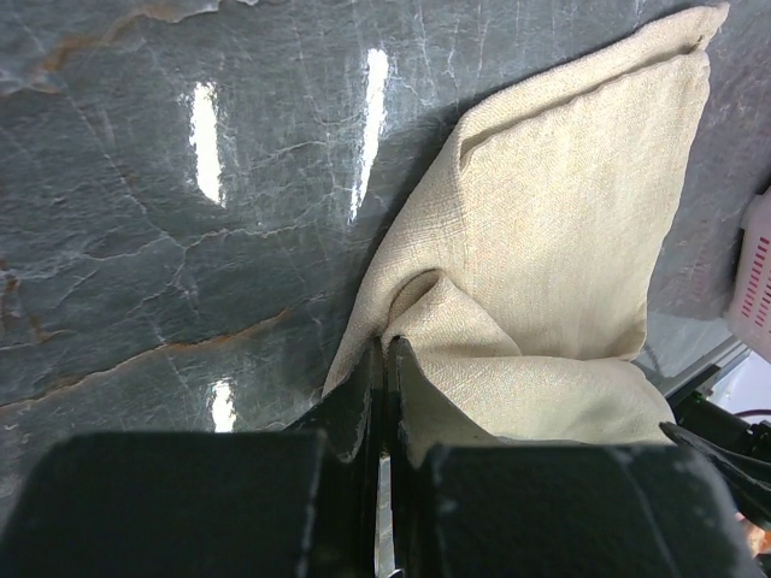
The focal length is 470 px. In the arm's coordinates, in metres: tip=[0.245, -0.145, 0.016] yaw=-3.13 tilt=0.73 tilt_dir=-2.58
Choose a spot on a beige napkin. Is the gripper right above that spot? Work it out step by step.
Beige napkin: at (512, 265)
Where the gripper would land: (369, 335)
Offset right in the image ≈ 0.068 m
Offset up in the image ≈ 0.006 m
Image right, in the arm's axes = (cos(yaw), sin(yaw)) = (cos(-3.13), sin(-3.13)) = (-1.000, -0.012)
Image up, in the arm's axes = (-sin(yaw), cos(yaw)) = (0.012, -1.000)
Move = offset right × image right + offset up × image up = 0.068 × (-1.000, -0.012) + 0.006 × (0.012, -1.000) = (-0.068, -0.007) m
Goal = tip + move = (0.245, -0.145) + (-0.068, -0.007) = (0.177, -0.152) m
Distance to move = √((-0.068)² + (-0.007)²) = 0.068 m
Lined up (within 0.02 m)? 0.068 ≥ 0.02, so no
